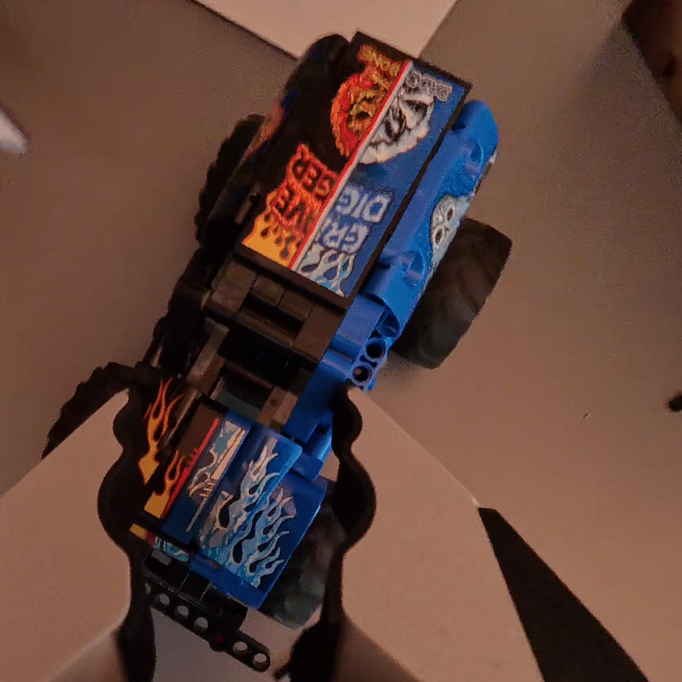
- which is deeper the spot at (497,117) or the spot at (476,278)
- The spot at (497,117).
- The spot at (490,631) — depth in millimetres?
- 69 mm.
- what depth is the spot at (621,290) at
Use millimetres.
- 271 mm.
- From the camera's viewpoint, is the spot at (327,485) closer in than the spot at (116,187)? (yes/no)
- Yes.
- From the camera's point of view, is the spot at (247,342) more than 80 mm away? (yes/no)
- Yes.
- Distance from the spot at (490,631) to the spot at (327,485) in millimetres?
- 86 mm.
- The spot at (247,342) is how far from the spot at (116,187) in millimetres?
- 160 mm.
- What's the as-the-crow-flies distance from the spot at (497,117) to the spot at (476,278) in millimetres?
- 125 mm.
